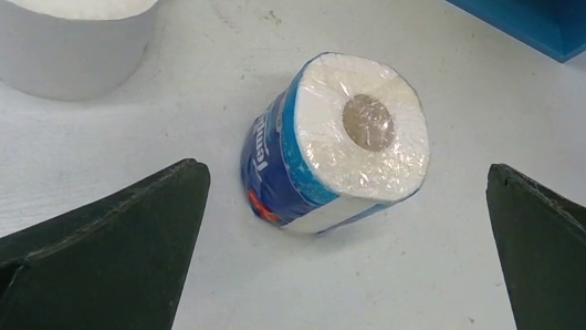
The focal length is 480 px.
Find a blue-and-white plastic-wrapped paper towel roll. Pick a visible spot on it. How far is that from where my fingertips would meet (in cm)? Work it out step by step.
Where the fingertips would meet: at (344, 171), depth: about 14.9 cm
Blue-and-white plastic-wrapped paper towel roll: at (335, 150), depth: about 29.5 cm
Ahead = object depth - fingertip depth = 29.5 - 14.9 = 14.6 cm
Right of the fingertips: about -1.1 cm
Down from the fingertips: about 0.3 cm
Distance = sqrt(ahead^2 + right^2 + down^2) = sqrt(14.6^2 + (-1.1)^2 + 0.3^2) = 14.6 cm
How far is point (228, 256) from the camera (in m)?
0.346
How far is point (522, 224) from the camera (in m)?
0.115
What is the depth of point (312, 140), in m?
0.291
